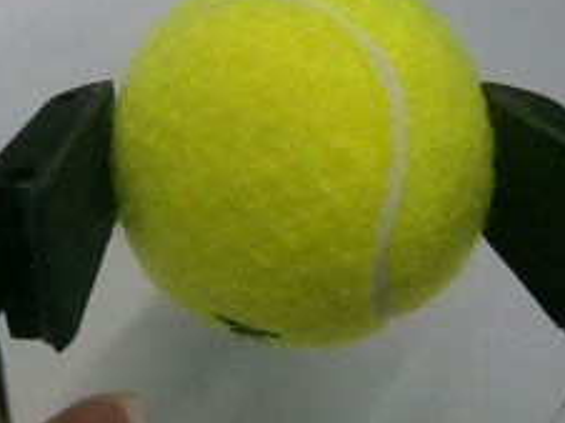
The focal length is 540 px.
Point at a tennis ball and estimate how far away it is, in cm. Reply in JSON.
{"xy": [301, 131], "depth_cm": 8.0}
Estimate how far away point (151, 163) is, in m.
0.091
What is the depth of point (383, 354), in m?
0.163
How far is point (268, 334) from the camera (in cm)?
9.4
